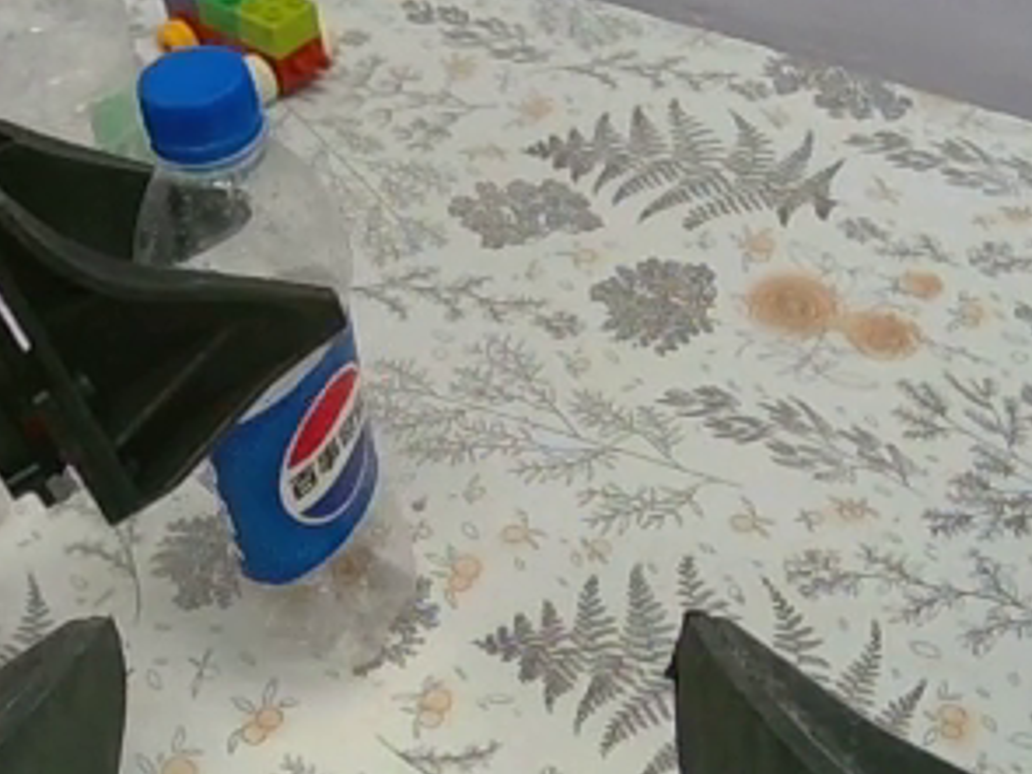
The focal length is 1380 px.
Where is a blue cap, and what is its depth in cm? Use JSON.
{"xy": [194, 92], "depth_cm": 34.2}
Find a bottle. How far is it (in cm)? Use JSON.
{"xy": [40, 1], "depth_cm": 53.3}
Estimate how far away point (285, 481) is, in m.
0.437
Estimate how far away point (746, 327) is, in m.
0.603
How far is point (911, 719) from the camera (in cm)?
47.0
